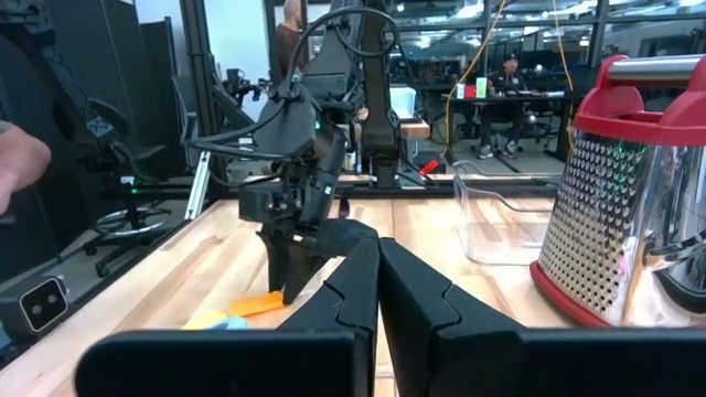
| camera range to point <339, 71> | 43.1 centimeters |
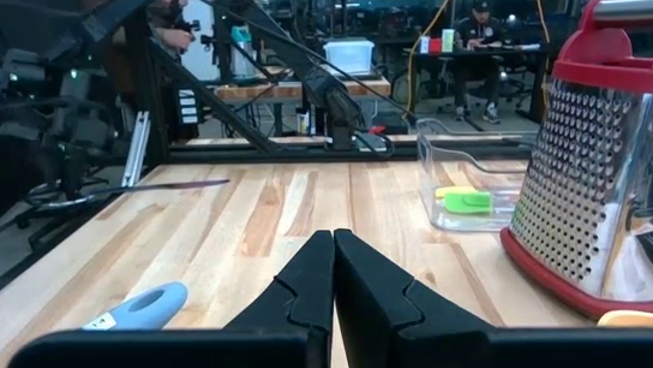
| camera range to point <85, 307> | 36.4 centimeters |
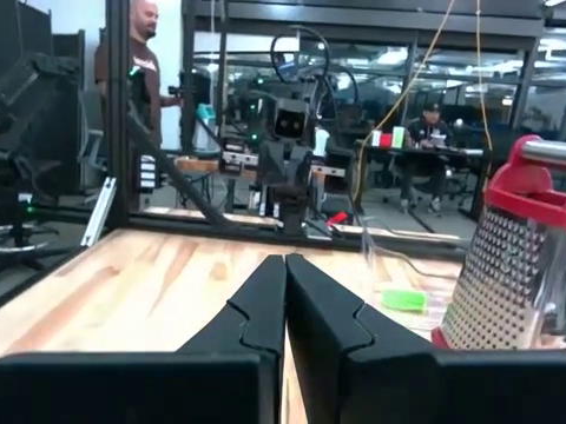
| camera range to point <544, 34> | 378.3 centimeters |
